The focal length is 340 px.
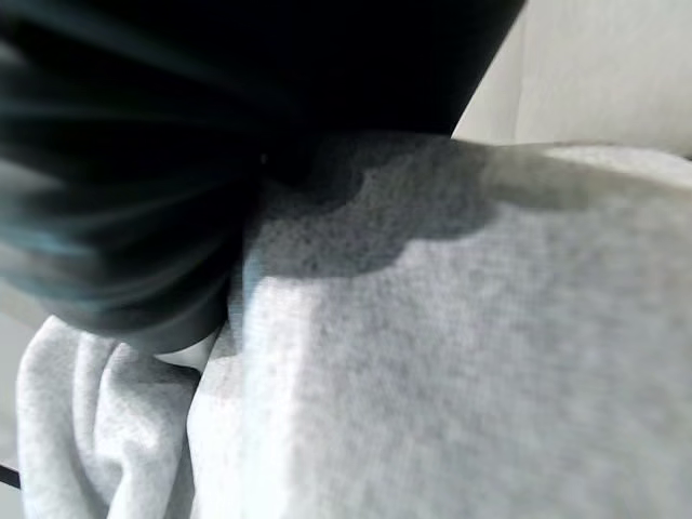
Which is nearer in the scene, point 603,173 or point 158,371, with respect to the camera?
point 603,173

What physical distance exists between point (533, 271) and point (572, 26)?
55.1 cm

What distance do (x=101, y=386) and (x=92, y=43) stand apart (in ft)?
0.257

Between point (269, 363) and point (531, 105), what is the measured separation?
0.550 meters

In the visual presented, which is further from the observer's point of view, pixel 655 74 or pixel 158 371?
pixel 655 74

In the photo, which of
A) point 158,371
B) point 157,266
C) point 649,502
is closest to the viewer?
point 649,502

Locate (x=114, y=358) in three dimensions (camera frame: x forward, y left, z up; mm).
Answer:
(86, 54, -21)

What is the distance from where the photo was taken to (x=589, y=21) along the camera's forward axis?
0.406 meters

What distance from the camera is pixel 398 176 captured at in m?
0.063

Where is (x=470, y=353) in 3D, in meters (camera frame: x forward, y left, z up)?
(0.053, -0.022, -0.012)

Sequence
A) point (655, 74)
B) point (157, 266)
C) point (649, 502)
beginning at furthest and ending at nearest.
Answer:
point (655, 74), point (157, 266), point (649, 502)

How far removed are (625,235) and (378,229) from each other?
35 millimetres

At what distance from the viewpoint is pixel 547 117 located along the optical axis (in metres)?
0.462

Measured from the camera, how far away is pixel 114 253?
5.6cm

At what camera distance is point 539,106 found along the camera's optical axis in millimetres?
460

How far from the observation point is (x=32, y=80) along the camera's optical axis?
38 mm

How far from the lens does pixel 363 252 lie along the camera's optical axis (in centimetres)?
6.2

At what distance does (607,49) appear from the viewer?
0.388 meters

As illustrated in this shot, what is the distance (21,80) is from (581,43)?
0.581 meters

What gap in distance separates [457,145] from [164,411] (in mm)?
88

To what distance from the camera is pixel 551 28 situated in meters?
0.427

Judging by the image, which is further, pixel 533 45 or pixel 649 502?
pixel 533 45

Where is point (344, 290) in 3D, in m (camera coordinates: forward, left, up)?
(0.062, -0.003, -0.003)
